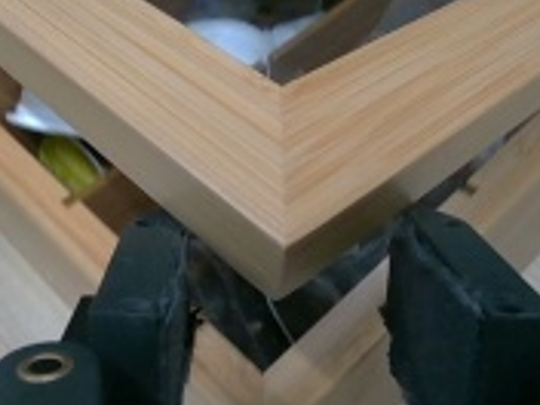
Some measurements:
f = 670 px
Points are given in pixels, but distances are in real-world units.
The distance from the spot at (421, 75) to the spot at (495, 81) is 1.3cm.
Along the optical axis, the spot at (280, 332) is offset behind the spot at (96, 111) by 9.0cm.
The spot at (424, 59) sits 12.4cm from the camera.
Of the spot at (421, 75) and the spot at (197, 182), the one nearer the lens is the spot at (197, 182).
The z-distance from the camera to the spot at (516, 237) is 18.8cm.
